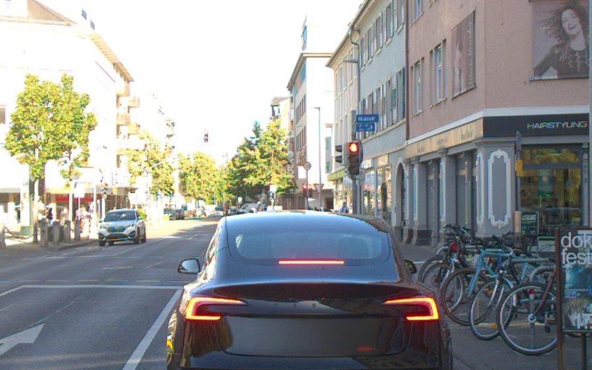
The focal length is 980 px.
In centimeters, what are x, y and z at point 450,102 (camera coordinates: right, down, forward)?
(503, -256, 3210)

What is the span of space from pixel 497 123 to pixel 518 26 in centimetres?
261

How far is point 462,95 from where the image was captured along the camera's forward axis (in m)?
30.4

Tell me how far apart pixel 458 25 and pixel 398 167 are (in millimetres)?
12589

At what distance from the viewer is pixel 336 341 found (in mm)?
5731

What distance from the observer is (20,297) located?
1689 cm

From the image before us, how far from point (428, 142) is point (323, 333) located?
98.6 ft

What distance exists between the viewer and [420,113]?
37333mm

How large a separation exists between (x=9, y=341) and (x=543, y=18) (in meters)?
19.8

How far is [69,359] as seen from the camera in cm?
982

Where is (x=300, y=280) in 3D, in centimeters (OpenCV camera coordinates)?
(3, 53, 574)

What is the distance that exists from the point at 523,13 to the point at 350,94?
32409mm

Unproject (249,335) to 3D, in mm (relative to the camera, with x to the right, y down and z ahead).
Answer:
(-270, 839, 5721)

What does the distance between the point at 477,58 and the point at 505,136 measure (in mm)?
2612

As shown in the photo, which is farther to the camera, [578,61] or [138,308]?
[578,61]

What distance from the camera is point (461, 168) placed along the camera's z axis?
32573 millimetres

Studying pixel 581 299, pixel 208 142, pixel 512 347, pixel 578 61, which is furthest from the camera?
pixel 208 142

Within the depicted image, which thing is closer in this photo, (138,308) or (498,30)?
(138,308)

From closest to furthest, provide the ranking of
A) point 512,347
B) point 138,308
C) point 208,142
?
1. point 512,347
2. point 138,308
3. point 208,142

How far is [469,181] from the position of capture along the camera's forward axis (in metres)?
30.4

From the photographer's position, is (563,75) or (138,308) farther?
(563,75)

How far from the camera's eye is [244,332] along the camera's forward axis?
18.7 ft

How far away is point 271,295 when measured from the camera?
5.71 meters
